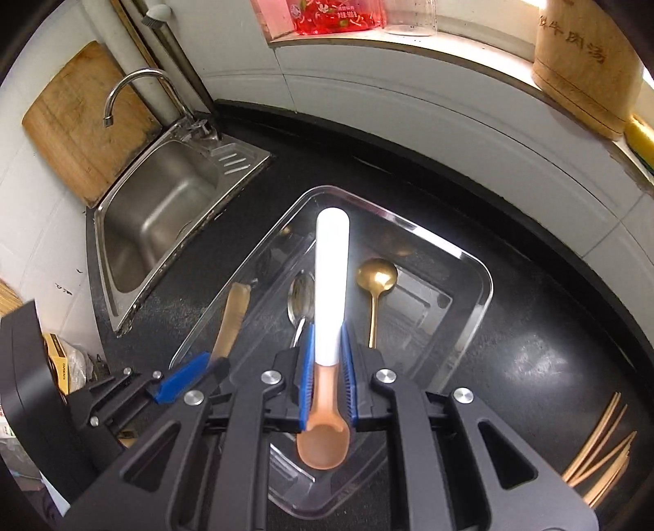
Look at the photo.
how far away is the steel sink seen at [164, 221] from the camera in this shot 62.6 centimeters
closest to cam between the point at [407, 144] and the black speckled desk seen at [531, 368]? The black speckled desk seen at [531, 368]
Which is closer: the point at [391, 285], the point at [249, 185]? The point at [391, 285]
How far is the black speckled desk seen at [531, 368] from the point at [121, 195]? 91.7 centimeters
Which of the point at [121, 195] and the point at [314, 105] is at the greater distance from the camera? The point at [121, 195]
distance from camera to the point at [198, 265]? 30.6 centimeters
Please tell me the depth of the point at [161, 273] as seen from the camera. 31.3 centimeters
